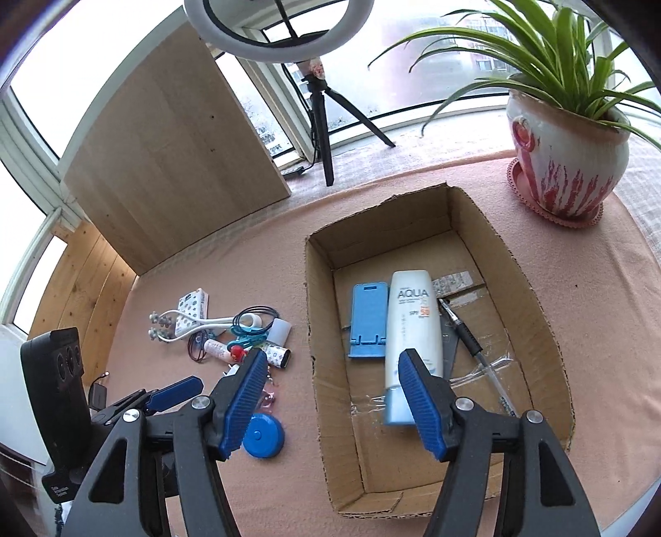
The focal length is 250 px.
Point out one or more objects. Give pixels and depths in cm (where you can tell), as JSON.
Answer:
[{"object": "potted plant", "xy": [566, 153]}, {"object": "blue phone stand", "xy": [369, 320], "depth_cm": 24.3}, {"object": "pen", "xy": [467, 343], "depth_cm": 19.2}, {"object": "ring-light tripod", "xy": [322, 124]}, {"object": "wooden board", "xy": [165, 145], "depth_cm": 35.4}, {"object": "cardboard box", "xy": [513, 296], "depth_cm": 16.9}]

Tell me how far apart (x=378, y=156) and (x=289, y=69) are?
24.7 cm

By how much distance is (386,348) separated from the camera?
203 millimetres

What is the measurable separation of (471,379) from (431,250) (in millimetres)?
143

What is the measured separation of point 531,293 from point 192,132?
1.718 ft

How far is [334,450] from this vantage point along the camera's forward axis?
15.8cm

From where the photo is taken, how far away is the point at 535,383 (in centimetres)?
14.1

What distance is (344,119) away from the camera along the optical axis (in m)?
0.461

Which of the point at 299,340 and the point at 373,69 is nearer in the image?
the point at 299,340

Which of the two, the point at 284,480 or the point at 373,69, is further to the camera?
the point at 373,69

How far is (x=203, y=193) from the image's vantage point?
0.439 m

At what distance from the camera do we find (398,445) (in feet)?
0.579

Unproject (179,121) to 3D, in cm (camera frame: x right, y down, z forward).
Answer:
(-27.3, -29.7, 32.4)

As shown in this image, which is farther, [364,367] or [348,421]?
[364,367]

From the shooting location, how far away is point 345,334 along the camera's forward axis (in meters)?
0.254

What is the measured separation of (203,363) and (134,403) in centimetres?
16.4

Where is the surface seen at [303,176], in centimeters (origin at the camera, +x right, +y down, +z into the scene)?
(-5.8, -22.1, 47.5)

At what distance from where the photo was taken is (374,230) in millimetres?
266
